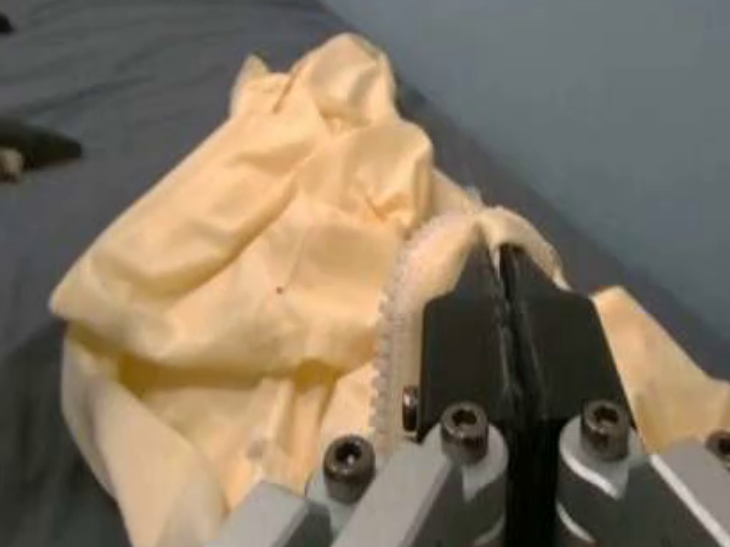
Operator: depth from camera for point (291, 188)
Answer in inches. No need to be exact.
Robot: 20
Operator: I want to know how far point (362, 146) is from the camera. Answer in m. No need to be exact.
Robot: 0.49
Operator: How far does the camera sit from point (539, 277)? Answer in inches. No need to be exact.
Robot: 5
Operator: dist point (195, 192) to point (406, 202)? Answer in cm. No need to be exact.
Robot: 18
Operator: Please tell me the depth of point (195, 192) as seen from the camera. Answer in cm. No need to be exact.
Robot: 50
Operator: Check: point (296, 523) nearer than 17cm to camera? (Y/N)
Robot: Y
